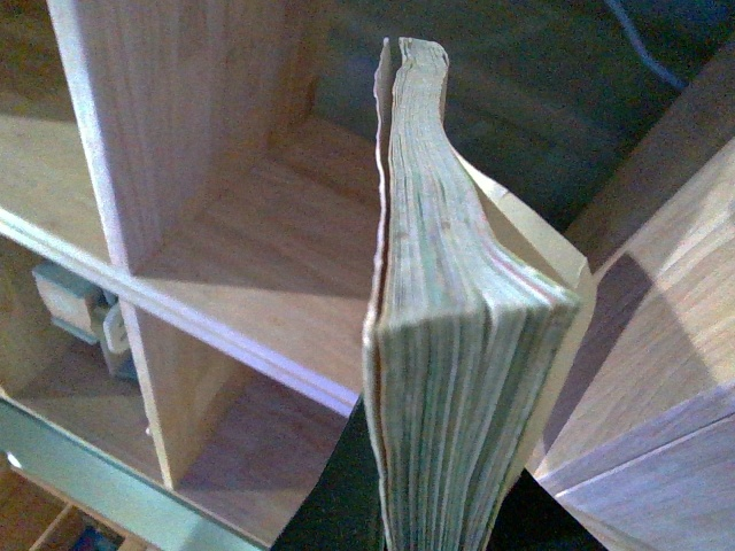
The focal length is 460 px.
Do you think point <261, 149> or point <218, 454> is closer to the camera?
Answer: point <261, 149>
Which has the larger distance to the camera, point <285, 334> or point <114, 167>?
Answer: point <285, 334>
Is point <639, 377> farther from the camera than point <291, 18>, or is it the other way around?
Answer: point <291, 18>
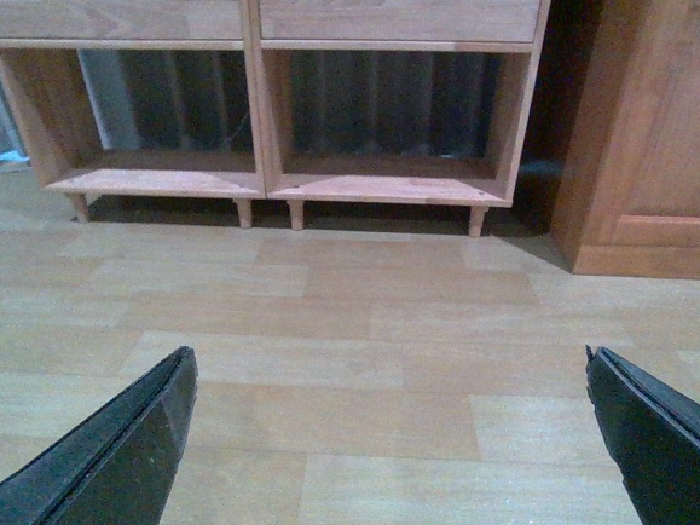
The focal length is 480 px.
Do you think point <689, 122> or point <484, 495> is closer to the camera?
Answer: point <484, 495>
Which has the larger distance to the camera, point <431, 378> or point <133, 410>?
Answer: point <431, 378>
